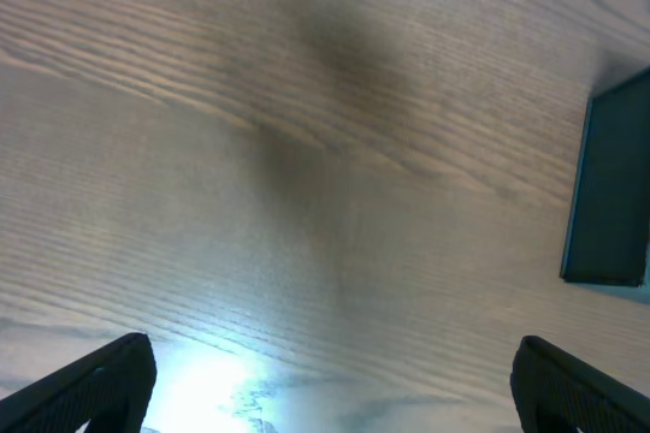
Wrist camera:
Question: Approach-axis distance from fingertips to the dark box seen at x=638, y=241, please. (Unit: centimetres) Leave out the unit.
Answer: 18.3

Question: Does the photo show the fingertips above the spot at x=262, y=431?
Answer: Yes

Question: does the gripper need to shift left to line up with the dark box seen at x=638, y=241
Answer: No

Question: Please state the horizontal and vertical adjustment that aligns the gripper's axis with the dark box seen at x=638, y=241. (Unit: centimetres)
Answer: right 23.2, down 7.2

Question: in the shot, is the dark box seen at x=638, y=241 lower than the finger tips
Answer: No

